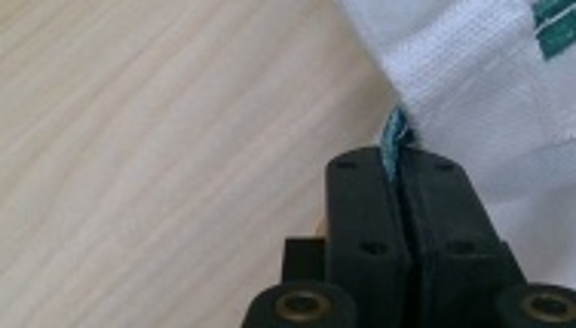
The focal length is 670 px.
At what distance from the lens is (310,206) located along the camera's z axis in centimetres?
19.6

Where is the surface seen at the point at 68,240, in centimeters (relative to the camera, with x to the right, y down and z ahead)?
(-6.5, 2.3, 20.5)

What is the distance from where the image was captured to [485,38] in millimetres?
111

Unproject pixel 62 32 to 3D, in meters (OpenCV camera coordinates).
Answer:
(-0.072, -0.042, 0.225)

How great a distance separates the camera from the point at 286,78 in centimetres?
20.8

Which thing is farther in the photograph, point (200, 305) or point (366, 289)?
point (200, 305)

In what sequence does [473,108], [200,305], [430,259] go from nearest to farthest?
[430,259] < [473,108] < [200,305]

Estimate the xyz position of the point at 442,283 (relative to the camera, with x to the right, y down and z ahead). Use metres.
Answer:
(0.019, 0.015, 0.080)

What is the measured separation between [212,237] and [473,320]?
126 mm

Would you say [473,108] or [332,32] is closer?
[473,108]

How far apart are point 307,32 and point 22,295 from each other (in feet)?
0.384

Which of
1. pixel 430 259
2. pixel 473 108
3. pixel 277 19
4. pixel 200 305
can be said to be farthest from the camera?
pixel 277 19

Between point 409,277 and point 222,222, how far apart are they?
0.384ft

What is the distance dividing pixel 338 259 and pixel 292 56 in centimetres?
13.4

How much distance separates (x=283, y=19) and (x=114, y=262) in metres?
0.090

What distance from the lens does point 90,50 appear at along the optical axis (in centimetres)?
22.1

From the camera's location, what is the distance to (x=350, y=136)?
0.655 feet

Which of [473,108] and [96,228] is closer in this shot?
[473,108]

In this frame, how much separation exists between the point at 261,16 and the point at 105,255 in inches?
3.46

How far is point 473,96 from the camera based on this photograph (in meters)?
0.120

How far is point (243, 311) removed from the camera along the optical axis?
190 mm

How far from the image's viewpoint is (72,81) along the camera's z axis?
219 mm

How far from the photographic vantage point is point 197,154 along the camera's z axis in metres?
0.206
